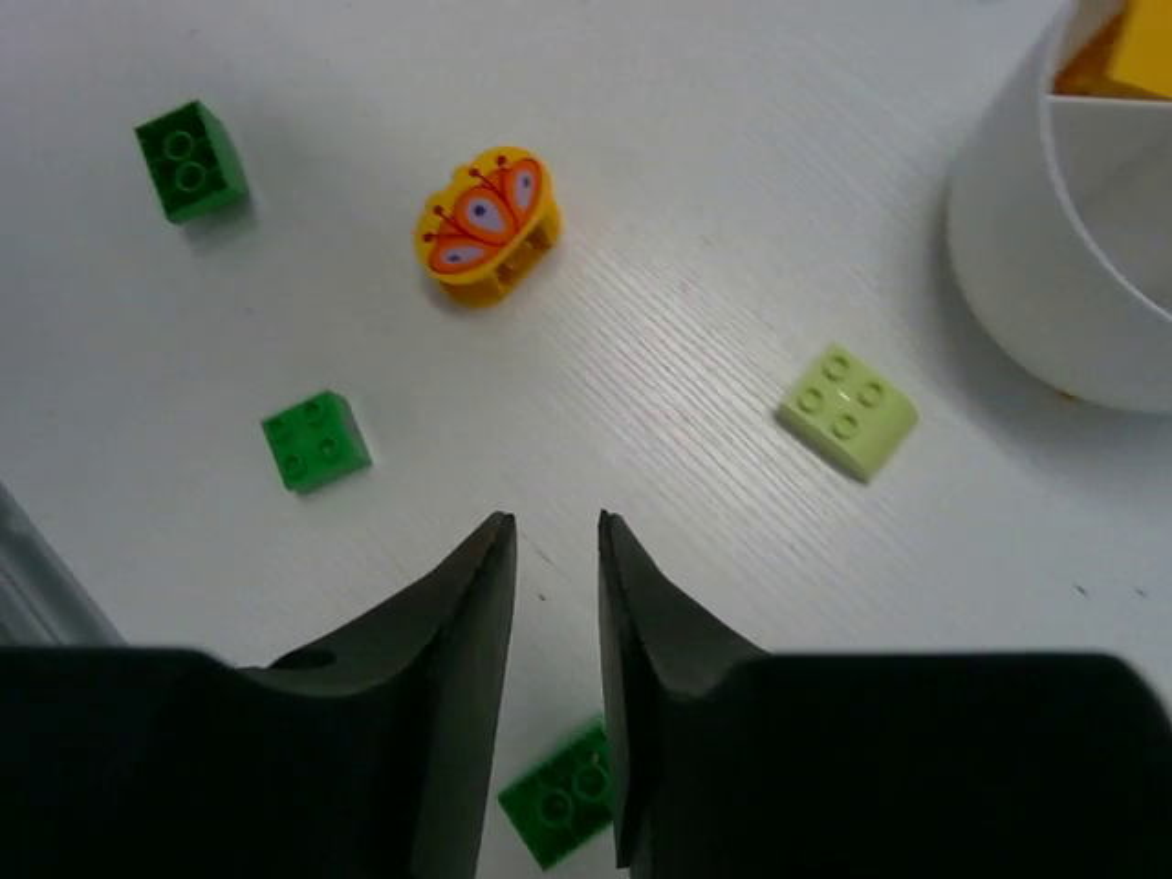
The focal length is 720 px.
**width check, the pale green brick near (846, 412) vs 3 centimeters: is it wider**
yes

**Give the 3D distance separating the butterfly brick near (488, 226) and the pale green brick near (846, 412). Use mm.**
My estimate is 156 millimeters.

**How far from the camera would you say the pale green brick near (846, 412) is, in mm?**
269 millimeters from the camera.

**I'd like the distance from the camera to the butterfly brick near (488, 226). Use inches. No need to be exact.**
Somewhere near 11 inches.

